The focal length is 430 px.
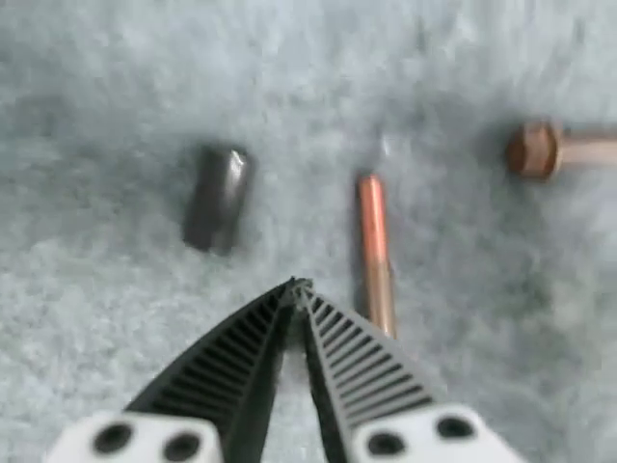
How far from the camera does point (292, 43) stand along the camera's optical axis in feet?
0.45

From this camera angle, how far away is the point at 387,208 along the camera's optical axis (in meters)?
0.15

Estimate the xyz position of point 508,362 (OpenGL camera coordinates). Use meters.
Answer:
(0.075, -0.049, -0.164)

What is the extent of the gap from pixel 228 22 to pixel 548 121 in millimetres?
109

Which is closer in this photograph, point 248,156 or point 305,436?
point 248,156

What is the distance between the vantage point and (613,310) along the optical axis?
16.1 centimetres

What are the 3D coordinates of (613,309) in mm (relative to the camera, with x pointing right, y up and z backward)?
(113, -28, -161)

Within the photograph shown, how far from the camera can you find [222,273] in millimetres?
156

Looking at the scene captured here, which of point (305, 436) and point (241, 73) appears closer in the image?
point (241, 73)

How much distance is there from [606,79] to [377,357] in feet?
0.40

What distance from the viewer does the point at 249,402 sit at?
0.296 feet

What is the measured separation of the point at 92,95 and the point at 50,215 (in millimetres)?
44

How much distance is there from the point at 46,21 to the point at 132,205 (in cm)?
6.3

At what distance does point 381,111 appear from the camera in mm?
143

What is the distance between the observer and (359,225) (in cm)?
15.2

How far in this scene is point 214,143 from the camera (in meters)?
0.15

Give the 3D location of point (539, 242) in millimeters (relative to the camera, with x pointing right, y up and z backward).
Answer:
(82, -4, -154)

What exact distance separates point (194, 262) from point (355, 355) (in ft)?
0.26

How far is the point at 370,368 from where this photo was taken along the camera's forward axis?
0.09 meters

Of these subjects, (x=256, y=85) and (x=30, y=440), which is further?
(x=30, y=440)

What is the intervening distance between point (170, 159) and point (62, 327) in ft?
0.25
